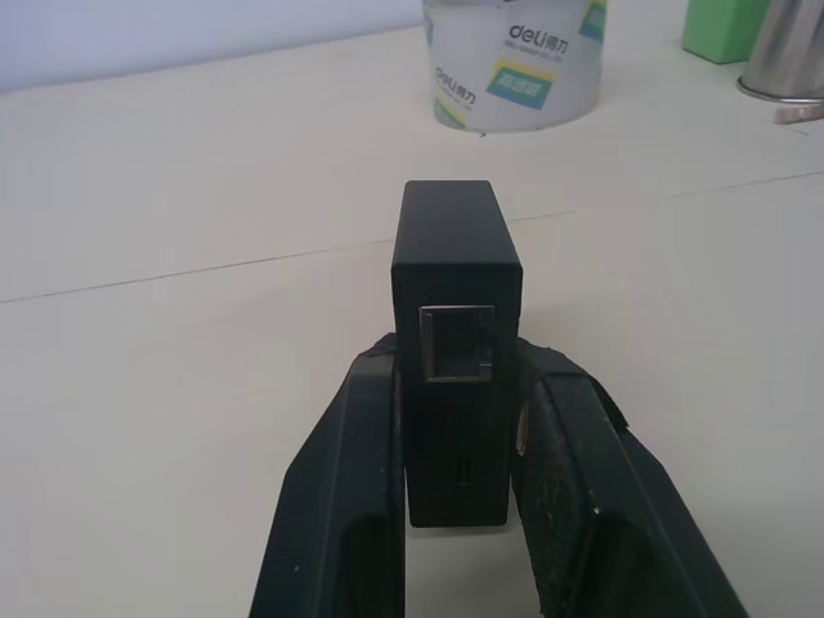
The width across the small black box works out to two centimetres.
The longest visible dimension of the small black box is seven centimetres.
